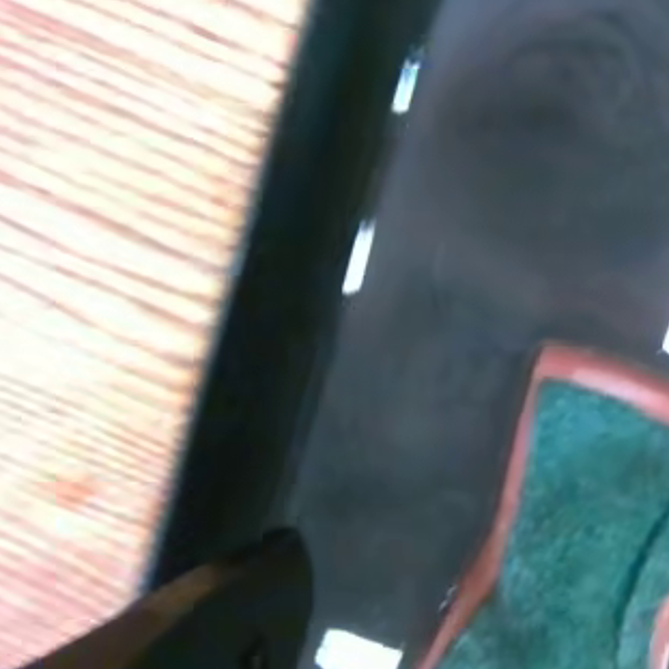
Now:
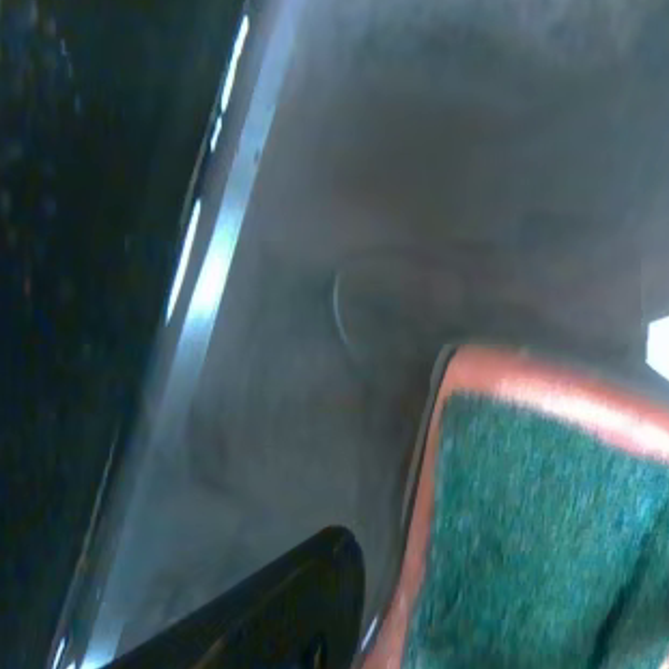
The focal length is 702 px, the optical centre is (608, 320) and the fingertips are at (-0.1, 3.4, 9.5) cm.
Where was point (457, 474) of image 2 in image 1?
[545, 434]
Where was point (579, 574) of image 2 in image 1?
[627, 507]
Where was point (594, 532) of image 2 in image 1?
[639, 479]
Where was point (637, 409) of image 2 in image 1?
out of view
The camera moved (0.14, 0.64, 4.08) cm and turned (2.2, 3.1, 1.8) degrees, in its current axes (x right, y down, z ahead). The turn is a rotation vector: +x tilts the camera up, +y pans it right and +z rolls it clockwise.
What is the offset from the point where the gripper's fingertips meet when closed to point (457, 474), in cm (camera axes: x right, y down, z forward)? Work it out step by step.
Same point in image 1: (545, 434)
Lens distortion: small
Corrected for the turn = (545, 434) rotated by (-2.2, -3.1, -1.8) degrees = (510, 465)
Parallax in x = 510 - 457 = 53 px
Pixels from centre = 510 - 608 = -98 px
Depth = (focal length × move right - pixels from centre × move ahead) / parallax = (702 × 0.14 - (-98) × 4.08) / 53 = (98.28 - (-399.84)) / 53 = 498.12 / 53 = 9.4 cm
Right of the camera = (x - centre x) × depth / focal length = (457 - 608) × 9.4 / 702 = -2.0 cm
Down from the camera = (y - centre y) × depth / focal length = (474 - 320) × 9.4 / 702 = 2.1 cm
Offset = (right, down, depth) - fingertips = (-2.0, 2.1, 9.4) - (-0.1, 3.4, 9.5) = (-1.9, -1.3, -0.1) cm
Would the fingertips close on that exact spot? maybe
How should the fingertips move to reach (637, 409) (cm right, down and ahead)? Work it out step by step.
Same point in image 1: out of view, so can't triangulate
Depth by eye ≈ 9.5 cm
Right of the camera = (x - centre x) × depth / focal length = (637 - 608) × 9.5 / 702 = 0.4 cm
Down from the camera = (y - centre y) × depth / focal length = (409 - 320) × 9.5 / 702 = 1.2 cm
Offset = (right, down, depth) - fingertips = (0.4, 1.2, 9.5) - (-0.1, 3.4, 9.5) = (0.5, -2.2, 0.0) cm
Would the fingertips close on that exact spot? no
